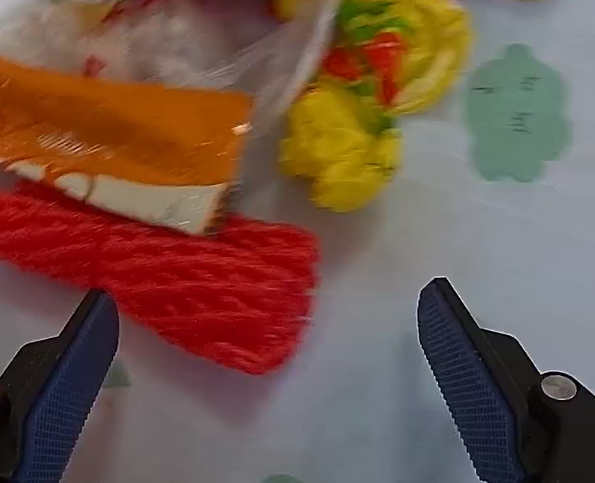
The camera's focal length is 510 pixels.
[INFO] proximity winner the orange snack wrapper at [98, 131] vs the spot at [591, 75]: orange snack wrapper at [98, 131]
